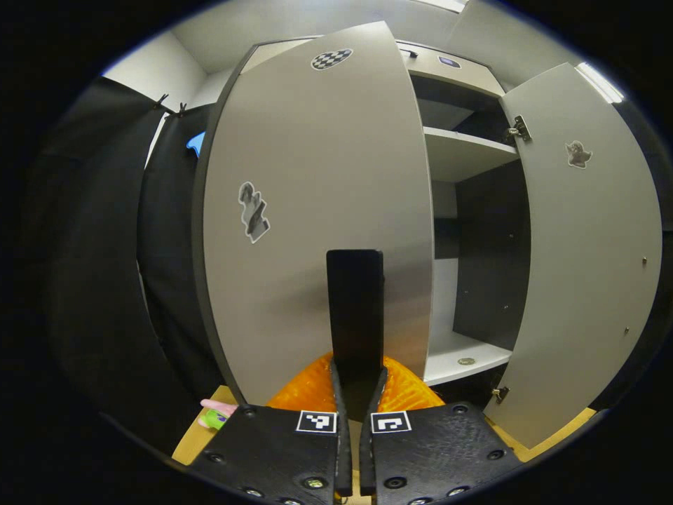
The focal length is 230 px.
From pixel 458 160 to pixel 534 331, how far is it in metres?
0.343

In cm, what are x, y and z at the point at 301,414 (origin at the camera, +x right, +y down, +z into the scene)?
(-1.5, 6.9, 6.3)

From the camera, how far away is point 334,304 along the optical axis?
116 millimetres

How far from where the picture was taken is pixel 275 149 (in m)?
0.164

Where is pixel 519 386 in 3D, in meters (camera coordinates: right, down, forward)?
(0.313, 0.270, 0.223)

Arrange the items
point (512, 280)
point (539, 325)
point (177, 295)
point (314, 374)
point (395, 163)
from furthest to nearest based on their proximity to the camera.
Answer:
point (177, 295) → point (512, 280) → point (539, 325) → point (395, 163) → point (314, 374)

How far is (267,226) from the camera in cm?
17.0

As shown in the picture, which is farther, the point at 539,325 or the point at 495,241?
the point at 495,241

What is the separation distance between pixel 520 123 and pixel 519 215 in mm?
181

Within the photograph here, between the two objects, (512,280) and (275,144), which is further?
(512,280)

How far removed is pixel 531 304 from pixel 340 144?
1.204ft

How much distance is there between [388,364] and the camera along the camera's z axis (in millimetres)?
117

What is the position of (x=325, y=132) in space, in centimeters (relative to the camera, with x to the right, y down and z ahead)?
(-1.1, -11.1, 16.0)

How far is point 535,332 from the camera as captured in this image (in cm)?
22.6

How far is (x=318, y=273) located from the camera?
0.551 ft

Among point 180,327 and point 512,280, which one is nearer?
point 512,280

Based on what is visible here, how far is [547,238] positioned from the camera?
0.218 meters

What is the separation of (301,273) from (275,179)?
87 millimetres

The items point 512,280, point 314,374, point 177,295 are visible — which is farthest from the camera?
point 177,295

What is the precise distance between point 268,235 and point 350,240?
0.065m

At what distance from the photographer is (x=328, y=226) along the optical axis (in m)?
0.165

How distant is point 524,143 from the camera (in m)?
0.211

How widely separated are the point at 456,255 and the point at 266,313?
46.8 centimetres
